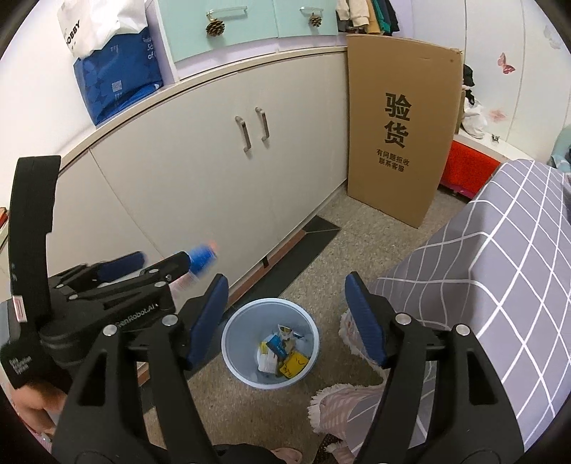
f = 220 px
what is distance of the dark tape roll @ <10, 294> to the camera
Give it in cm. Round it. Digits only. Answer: not in frame
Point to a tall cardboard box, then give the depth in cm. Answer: <396, 129>, 73 centimeters
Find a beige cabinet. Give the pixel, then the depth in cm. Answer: <200, 171>, 50 centimeters
